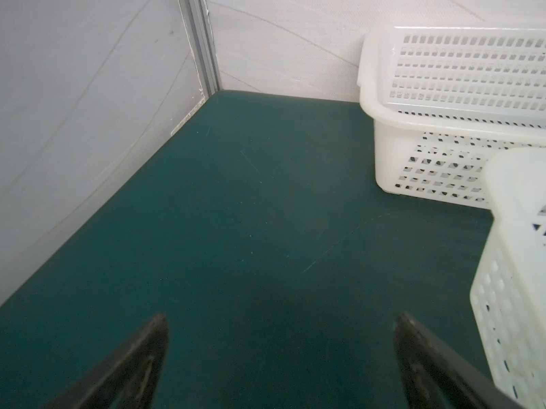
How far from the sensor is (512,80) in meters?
0.30

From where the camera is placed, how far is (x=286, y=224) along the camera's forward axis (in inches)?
9.24

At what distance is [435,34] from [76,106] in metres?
0.46

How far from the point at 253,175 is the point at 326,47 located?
0.819ft

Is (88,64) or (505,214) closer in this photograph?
(505,214)

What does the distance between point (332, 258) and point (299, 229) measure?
0.136 feet

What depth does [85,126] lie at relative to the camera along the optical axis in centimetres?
27.5

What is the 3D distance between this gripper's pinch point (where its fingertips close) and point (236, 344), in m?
0.10

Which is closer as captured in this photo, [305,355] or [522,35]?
[305,355]

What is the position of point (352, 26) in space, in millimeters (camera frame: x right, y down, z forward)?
(122, -255, 339)

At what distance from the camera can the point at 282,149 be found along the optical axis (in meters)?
0.32

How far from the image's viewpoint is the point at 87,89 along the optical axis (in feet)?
0.88

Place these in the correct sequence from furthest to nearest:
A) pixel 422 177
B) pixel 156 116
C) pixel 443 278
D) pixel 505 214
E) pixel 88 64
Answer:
pixel 156 116, pixel 88 64, pixel 422 177, pixel 443 278, pixel 505 214

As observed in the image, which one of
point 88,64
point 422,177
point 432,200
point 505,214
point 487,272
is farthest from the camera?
point 88,64

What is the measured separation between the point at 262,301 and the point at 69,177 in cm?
26.1

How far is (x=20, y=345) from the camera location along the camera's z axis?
18.8cm

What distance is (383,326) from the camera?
17.0cm

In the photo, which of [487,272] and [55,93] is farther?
[55,93]

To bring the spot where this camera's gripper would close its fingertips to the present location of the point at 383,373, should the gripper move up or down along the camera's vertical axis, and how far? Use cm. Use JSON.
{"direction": "down", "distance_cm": 5.6}

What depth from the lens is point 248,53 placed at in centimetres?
42.1

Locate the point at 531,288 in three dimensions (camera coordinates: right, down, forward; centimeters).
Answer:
(11.5, 3.5, 10.0)

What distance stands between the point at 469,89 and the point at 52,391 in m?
0.55

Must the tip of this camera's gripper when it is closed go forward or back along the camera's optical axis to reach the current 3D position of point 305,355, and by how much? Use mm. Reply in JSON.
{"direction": "forward", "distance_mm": 68}

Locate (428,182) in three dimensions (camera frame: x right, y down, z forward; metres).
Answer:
(0.146, -0.020, 0.211)

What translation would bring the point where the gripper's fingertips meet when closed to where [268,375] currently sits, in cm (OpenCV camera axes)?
(-0.5, 6.0, 6.3)

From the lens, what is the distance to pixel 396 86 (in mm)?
352

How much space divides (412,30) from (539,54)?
159 mm
